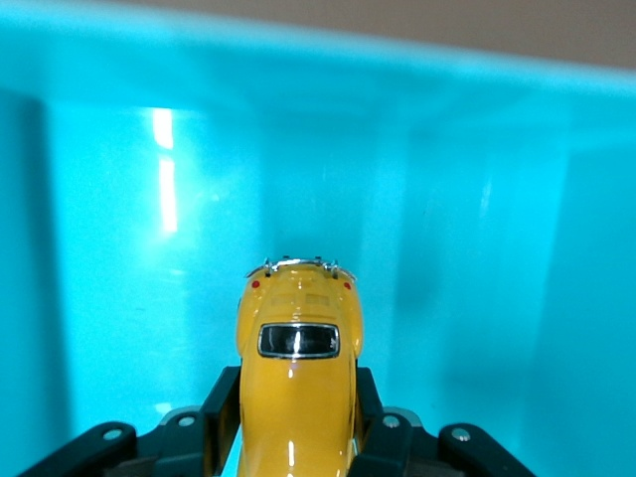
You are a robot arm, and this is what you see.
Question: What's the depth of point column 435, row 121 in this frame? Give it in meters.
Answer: 0.192 meters

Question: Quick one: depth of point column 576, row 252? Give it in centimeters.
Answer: 22.9 centimeters

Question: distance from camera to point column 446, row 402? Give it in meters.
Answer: 0.252 meters

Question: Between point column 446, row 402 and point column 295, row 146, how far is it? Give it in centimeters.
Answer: 19.0 centimeters

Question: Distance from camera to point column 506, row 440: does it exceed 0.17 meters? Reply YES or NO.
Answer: YES

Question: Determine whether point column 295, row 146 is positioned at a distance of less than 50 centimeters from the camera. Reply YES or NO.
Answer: YES

